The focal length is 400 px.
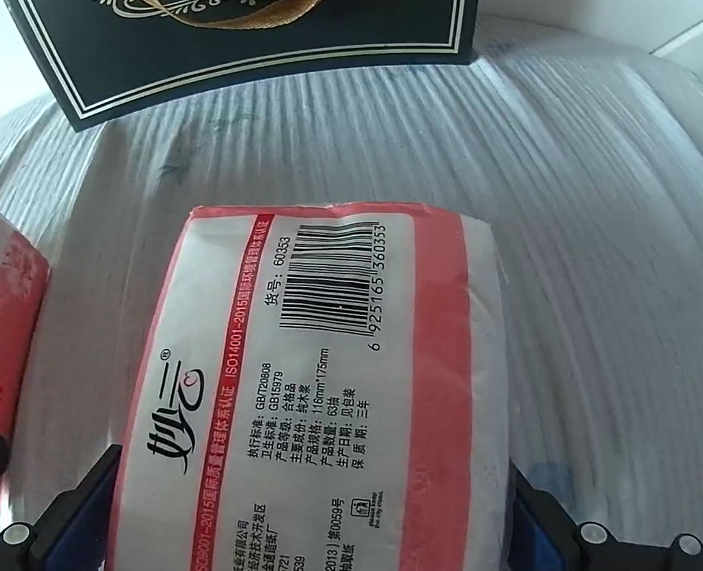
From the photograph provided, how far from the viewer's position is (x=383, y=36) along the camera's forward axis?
21.4 centimetres

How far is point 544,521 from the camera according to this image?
0.232 feet

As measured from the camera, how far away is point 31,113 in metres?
0.24

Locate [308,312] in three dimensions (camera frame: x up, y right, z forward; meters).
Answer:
(-0.006, -0.010, 0.091)

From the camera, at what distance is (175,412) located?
0.260 feet

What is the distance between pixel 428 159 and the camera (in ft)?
0.60

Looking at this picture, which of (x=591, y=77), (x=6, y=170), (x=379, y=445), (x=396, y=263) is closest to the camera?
(x=379, y=445)

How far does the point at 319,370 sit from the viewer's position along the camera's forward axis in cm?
8.4

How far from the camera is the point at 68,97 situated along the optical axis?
18.9 centimetres

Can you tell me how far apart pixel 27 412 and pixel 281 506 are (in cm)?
12.6

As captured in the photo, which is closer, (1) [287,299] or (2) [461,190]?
(1) [287,299]

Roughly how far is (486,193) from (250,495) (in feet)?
0.52

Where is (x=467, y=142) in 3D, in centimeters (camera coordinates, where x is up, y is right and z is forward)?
(7.5, 6.1, 19.2)

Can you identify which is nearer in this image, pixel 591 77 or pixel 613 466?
pixel 613 466

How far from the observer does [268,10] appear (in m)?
0.18

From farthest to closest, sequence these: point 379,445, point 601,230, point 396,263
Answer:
point 601,230 > point 396,263 > point 379,445

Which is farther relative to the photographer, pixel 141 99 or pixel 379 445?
pixel 141 99

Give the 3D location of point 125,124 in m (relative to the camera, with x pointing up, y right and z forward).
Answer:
(0.108, -0.139, 0.209)

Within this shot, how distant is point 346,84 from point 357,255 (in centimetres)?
16.6

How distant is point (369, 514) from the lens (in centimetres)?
6.9

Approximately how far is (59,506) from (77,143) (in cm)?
23.4

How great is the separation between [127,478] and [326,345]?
0.183 ft

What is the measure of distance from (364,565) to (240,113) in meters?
0.22
